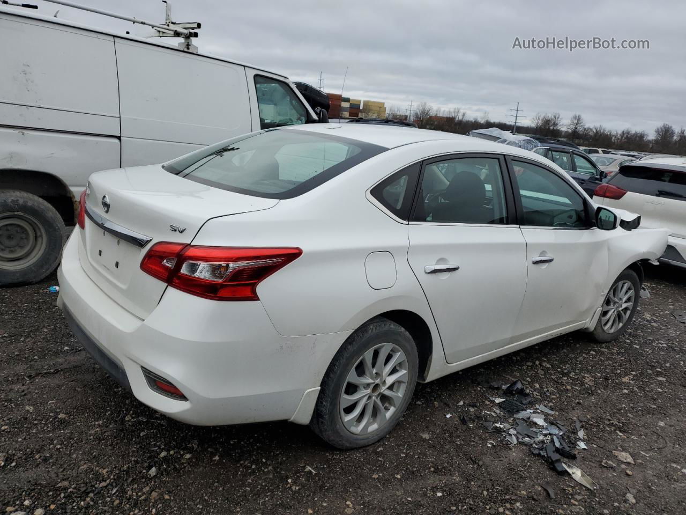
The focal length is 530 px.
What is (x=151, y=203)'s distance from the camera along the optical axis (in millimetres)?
2361

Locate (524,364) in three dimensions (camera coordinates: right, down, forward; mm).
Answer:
(1418, 835, 4180)

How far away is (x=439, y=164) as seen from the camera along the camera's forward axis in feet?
9.94

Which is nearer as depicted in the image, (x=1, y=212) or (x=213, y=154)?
(x=213, y=154)

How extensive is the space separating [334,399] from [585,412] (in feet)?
6.36

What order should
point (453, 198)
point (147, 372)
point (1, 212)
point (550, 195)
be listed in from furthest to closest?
point (1, 212)
point (550, 195)
point (453, 198)
point (147, 372)

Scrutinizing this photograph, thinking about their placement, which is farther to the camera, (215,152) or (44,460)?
(215,152)

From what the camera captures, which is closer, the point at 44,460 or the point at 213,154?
the point at 44,460

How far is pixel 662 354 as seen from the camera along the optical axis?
4.66 m

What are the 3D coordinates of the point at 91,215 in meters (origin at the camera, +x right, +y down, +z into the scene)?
(-1.30, -0.22, 2.78)

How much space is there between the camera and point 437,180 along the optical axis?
297cm

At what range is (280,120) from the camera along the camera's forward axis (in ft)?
20.5

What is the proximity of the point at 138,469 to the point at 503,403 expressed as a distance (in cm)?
224

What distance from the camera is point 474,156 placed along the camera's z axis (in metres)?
3.25

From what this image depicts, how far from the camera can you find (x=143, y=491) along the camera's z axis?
7.79 ft

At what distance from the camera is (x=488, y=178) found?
132 inches

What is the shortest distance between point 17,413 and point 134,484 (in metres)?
0.91

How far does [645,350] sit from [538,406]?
5.98ft

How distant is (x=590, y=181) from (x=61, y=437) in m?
10.9

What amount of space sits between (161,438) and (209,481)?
1.41ft

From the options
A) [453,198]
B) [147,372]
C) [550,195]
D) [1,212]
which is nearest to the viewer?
[147,372]

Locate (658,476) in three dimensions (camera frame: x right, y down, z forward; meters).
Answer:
(1.72, 1.19, 2.91)

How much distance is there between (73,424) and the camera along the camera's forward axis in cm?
279
